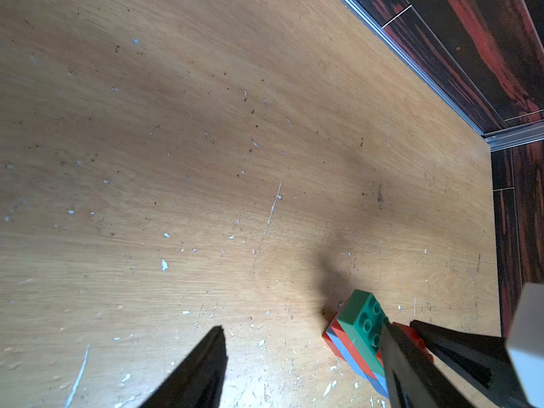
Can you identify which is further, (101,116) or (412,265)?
(412,265)

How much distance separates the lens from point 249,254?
0.217 metres

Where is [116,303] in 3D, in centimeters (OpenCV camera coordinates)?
(-10.4, 6.4, 16.9)

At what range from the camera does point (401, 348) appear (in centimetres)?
7.5

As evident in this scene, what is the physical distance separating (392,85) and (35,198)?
45.3 centimetres

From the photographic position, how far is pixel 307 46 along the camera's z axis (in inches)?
11.12

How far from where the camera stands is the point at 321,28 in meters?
0.299

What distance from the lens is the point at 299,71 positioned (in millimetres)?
271

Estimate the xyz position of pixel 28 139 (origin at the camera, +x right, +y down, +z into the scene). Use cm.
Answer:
(-14.7, -3.7, 16.0)

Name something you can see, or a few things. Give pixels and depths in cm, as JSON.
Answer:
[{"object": "green brick", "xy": [361, 323], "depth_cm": 17.1}]

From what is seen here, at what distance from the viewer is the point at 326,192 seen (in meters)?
0.270

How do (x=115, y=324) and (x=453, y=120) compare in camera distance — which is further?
(x=453, y=120)

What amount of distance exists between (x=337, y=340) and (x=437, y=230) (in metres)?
0.320

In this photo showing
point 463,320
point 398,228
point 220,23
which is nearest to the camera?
point 220,23

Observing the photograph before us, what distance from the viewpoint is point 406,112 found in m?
0.387

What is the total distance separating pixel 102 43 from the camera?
7.21 inches

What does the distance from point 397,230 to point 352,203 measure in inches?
4.22

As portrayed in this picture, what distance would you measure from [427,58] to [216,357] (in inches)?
22.00
